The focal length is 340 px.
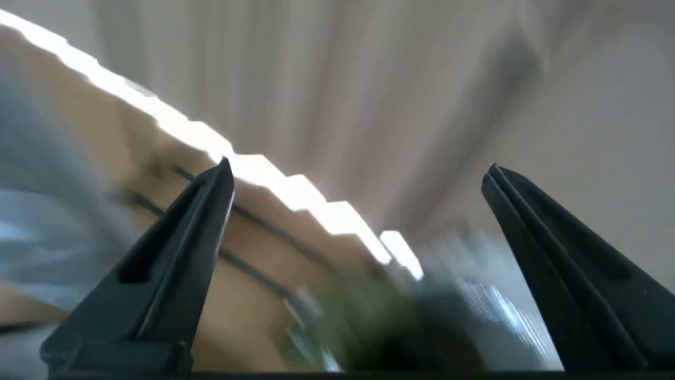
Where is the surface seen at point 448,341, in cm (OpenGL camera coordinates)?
(29.3, -38.8, -87.4)

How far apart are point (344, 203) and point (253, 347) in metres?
0.520

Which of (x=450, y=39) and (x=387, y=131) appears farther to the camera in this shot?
(x=387, y=131)

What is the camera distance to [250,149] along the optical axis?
1118mm

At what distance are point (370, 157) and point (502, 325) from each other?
539 mm

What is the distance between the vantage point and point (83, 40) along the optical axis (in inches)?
41.54

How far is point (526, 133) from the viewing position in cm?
80.0

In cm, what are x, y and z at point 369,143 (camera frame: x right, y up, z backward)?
(9.9, 13.1, -96.5)

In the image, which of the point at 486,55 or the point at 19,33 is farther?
the point at 19,33

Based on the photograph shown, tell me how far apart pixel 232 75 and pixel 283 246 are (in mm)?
503

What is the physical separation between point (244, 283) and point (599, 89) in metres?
0.931

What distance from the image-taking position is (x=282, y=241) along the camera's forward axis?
3.343ft

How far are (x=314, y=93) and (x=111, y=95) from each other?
2.433ft

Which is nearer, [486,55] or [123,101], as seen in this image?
[486,55]

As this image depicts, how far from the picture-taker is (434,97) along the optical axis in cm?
80.2

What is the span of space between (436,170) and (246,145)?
0.592 metres

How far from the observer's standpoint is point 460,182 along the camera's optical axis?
962mm

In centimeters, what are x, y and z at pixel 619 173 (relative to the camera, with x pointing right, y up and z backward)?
(66.7, 3.8, -79.3)

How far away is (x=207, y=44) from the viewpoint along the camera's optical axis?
90.3cm

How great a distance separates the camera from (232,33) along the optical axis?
2.811ft

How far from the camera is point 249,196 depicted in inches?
42.45
